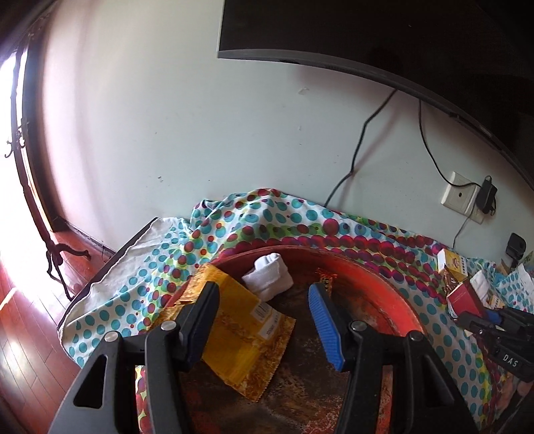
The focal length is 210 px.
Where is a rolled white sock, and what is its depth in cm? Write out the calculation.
Pixel: (270, 280)
Endpoints: (256, 259), (277, 295)
Size in pixels = sqrt((277 - 256)^2 + (295 - 259)^2) = 42 px
Physical size ≈ 5.1 cm
Depth = focal length * physical size / size in pixels = 210 * 5.1 / 42 = 25.5 cm
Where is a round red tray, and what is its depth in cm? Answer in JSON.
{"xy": [377, 277], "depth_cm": 26.0}
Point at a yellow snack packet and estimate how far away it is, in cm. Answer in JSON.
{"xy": [240, 337], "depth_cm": 19.1}
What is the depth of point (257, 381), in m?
0.166
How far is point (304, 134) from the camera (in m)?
0.372
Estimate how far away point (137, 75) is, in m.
0.364
